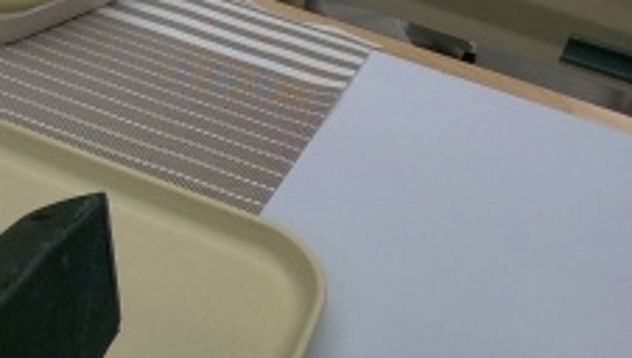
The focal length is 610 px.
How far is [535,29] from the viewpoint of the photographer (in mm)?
1367

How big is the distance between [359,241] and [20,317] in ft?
0.617

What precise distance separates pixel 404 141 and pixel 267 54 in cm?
11.1

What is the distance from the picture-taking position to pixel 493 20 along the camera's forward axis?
54.71 inches

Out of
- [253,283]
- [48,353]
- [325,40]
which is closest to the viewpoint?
[48,353]

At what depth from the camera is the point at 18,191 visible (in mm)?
224

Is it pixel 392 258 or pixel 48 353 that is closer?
pixel 48 353

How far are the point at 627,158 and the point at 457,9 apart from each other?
111.5cm

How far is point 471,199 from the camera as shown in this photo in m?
0.292

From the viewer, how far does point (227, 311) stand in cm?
19.8

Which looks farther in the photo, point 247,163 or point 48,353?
point 247,163

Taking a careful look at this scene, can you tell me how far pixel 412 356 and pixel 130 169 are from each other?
0.407 feet

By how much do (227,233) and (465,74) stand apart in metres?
0.316

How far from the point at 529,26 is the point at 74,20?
121.4 centimetres

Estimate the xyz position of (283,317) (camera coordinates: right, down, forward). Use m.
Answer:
(-0.010, 0.046, 0.201)

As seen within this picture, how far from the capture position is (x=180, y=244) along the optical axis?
0.220m

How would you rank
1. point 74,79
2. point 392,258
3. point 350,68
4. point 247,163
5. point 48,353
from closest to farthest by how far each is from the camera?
point 48,353
point 392,258
point 247,163
point 74,79
point 350,68

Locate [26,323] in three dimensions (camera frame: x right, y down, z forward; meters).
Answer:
(-0.032, 0.016, 0.067)

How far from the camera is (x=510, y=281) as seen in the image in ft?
0.806

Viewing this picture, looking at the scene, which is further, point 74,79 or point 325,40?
point 325,40

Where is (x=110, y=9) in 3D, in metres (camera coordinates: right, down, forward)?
(-0.129, -0.107, 0.385)

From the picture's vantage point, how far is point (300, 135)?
0.307 meters

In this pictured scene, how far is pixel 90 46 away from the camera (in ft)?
1.110
